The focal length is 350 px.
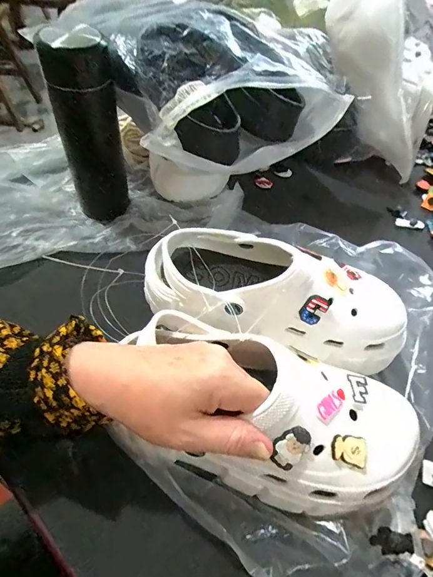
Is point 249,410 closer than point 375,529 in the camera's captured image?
Yes

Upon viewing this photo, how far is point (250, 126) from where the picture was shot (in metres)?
0.398

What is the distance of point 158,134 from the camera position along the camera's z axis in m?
0.341

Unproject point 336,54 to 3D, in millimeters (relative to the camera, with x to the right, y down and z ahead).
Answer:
(165, -321, 485)

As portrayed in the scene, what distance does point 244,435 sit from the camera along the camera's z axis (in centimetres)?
21.4

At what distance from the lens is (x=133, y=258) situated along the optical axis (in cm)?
44.7

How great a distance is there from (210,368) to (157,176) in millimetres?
326

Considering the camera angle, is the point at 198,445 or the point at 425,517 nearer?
the point at 198,445

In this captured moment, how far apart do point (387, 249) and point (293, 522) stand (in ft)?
0.890

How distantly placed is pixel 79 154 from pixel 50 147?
0.133 meters

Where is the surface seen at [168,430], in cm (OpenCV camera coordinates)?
(-2.8, 8.4, 20.9)

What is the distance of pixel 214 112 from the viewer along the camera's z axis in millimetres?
351

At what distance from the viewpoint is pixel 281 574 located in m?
0.234

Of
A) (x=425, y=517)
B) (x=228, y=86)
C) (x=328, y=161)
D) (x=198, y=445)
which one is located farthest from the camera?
(x=328, y=161)

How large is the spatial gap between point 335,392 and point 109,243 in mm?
308

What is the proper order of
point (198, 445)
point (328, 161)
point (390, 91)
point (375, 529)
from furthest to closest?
point (328, 161), point (390, 91), point (375, 529), point (198, 445)

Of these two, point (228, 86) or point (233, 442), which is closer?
point (233, 442)

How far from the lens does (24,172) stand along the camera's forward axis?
1.618ft

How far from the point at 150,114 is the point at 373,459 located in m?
0.352

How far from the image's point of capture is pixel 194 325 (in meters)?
0.291

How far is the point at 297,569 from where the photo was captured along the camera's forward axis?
23.7 cm

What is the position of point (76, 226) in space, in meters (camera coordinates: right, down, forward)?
(-0.176, -0.078, 0.443)

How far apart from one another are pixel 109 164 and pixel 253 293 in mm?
251
